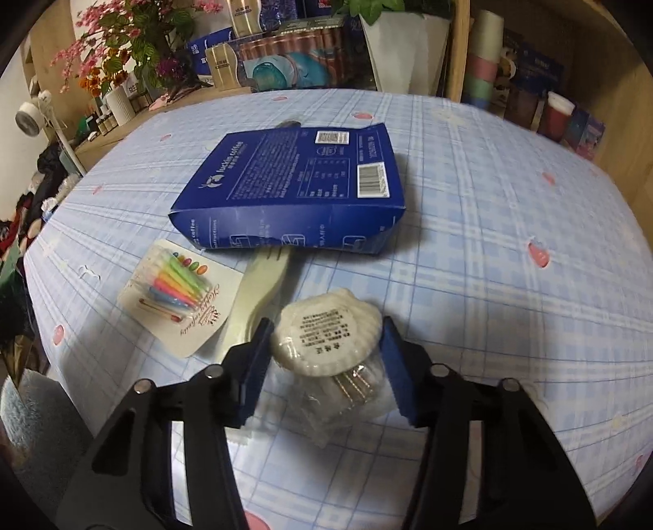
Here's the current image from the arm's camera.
Depth-wise, the point at [253, 64] exceeds the point at [444, 106] by 67mm.
The point at [198, 119] and the point at [254, 231] sit about 409mm from each other.
In this photo, of the point at [244, 398] and the point at [254, 231], the more distant one is the point at [254, 231].
The distance from the camera to the point at [315, 284] is 156mm.
